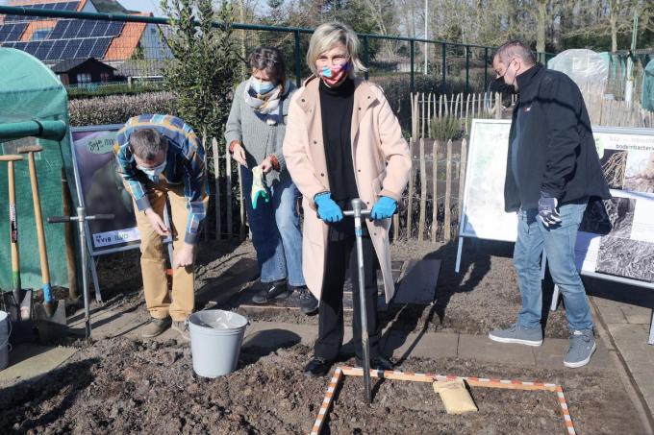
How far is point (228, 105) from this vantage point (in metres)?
6.61

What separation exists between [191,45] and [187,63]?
0.60 feet

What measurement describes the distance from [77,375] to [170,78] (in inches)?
137

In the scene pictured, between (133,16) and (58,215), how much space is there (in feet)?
6.29

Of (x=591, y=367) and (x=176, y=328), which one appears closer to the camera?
(x=591, y=367)

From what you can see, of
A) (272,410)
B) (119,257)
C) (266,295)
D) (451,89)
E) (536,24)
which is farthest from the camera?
(536,24)

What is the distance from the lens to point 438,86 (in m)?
20.6

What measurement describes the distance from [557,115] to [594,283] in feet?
7.50

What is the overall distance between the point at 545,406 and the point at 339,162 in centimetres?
166

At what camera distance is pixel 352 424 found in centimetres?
323

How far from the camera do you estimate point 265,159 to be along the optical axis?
464cm

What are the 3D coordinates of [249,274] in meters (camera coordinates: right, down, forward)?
(-0.70, 0.51, 5.83)

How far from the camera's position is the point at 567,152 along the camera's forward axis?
353cm

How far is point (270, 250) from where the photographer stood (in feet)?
16.7

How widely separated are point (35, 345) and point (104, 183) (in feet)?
5.15

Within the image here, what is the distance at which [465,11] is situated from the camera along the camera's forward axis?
109 feet

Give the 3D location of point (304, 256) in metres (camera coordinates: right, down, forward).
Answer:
(-0.13, 0.23, 3.76)

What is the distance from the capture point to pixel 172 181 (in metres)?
4.12

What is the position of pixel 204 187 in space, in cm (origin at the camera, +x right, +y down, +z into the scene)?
(-81, -20, 423)

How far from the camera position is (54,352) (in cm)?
429

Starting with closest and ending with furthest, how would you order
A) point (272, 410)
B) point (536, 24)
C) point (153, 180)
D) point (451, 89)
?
point (272, 410)
point (153, 180)
point (451, 89)
point (536, 24)

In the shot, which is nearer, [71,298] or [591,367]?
[591,367]

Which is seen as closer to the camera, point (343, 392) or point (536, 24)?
point (343, 392)
